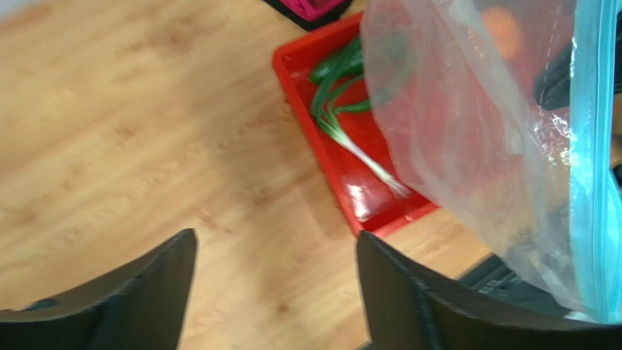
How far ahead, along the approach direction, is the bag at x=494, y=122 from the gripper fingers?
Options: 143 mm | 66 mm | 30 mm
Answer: 66 mm
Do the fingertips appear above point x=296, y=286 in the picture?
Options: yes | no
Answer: yes
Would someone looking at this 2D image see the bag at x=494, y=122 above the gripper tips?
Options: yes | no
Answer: yes
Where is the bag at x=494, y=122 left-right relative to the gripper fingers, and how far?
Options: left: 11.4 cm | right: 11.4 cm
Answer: right: 11.4 cm
